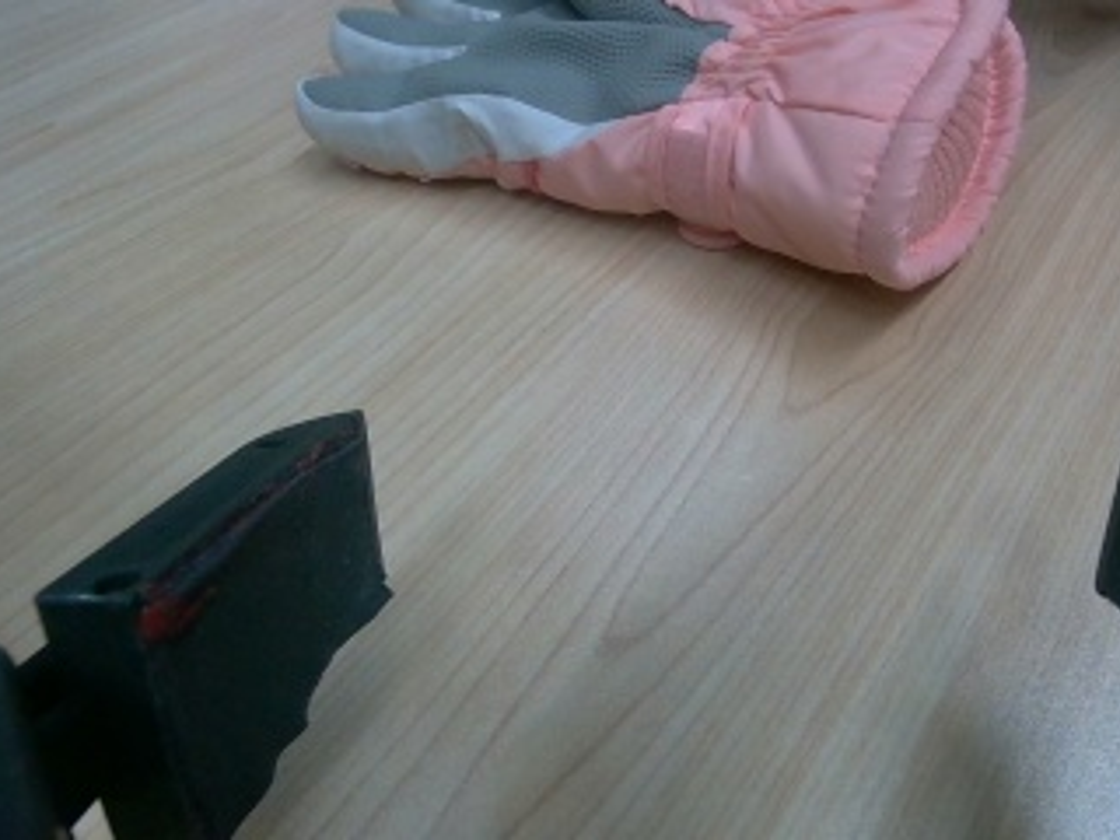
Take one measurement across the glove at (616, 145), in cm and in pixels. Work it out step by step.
True size ≈ 18.4 cm
Opposite edges: (320, 145), (1013, 145)
Size in pixels = 1013 - 320 = 693 px
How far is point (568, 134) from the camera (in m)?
0.18
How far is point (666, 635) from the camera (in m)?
0.12
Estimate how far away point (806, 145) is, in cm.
15.4
